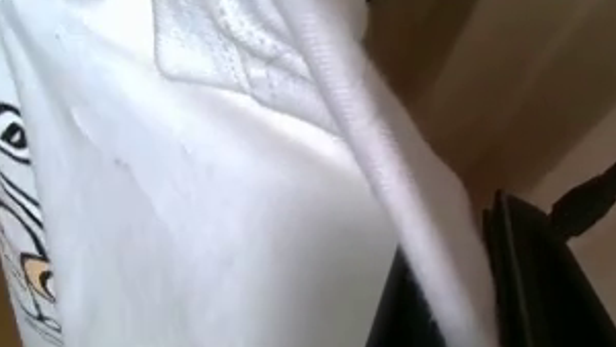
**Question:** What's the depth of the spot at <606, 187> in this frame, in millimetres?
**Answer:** The camera is 444 mm from the spot at <606, 187>.

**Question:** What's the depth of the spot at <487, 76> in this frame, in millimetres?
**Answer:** The camera is 837 mm from the spot at <487, 76>.

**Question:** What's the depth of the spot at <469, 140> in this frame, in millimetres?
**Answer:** The camera is 935 mm from the spot at <469, 140>.

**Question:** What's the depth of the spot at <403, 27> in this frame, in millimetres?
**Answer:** The camera is 886 mm from the spot at <403, 27>.

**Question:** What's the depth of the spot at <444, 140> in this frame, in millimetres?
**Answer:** The camera is 977 mm from the spot at <444, 140>.

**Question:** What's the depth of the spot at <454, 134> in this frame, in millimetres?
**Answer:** The camera is 948 mm from the spot at <454, 134>.

